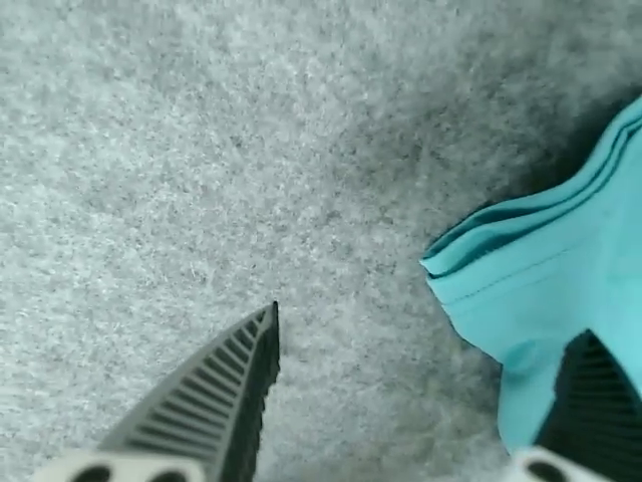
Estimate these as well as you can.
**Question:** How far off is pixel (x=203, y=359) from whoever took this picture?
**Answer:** 10.4cm.

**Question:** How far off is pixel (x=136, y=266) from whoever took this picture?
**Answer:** 17.7cm.

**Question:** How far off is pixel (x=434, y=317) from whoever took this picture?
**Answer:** 19.3cm.

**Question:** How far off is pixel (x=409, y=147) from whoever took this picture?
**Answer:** 15.3cm.

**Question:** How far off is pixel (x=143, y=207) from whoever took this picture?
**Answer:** 16.5cm.

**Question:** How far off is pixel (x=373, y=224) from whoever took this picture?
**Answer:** 16.9cm.

